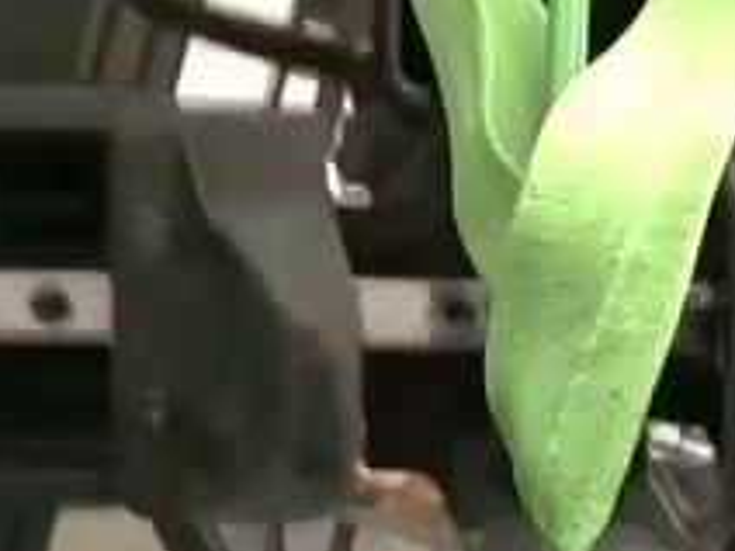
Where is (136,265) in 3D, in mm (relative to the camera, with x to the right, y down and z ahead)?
(-30, -1, 156)

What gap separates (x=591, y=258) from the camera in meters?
0.10

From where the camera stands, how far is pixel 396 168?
18.6 cm

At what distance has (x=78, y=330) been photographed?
17.3 cm

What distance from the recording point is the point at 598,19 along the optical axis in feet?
0.61

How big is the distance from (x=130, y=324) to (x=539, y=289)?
0.229 ft

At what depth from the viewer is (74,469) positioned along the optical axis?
0.591ft

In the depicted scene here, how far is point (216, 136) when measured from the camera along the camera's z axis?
0.16 meters

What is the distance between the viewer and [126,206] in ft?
0.52

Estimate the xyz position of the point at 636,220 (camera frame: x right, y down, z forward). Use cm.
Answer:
(2.5, -0.5, 10.4)

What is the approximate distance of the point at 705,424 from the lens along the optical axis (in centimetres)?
17.0

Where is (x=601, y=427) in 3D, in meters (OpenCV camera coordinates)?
(0.021, 0.014, 0.101)

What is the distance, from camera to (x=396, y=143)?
188 mm
